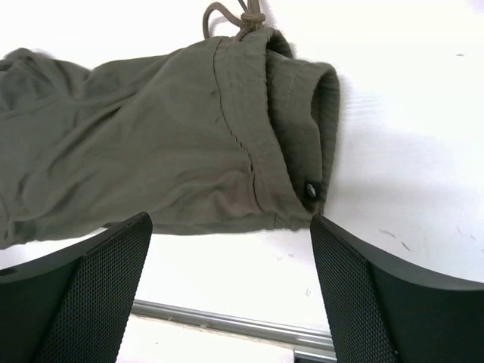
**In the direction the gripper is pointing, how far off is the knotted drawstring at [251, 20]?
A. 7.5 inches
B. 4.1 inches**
A.

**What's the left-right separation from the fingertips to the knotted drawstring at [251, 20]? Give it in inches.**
0.5 inches to the right.

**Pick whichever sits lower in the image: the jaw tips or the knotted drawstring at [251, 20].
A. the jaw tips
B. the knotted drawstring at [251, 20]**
A.

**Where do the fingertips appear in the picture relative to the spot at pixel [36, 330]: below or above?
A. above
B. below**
A.

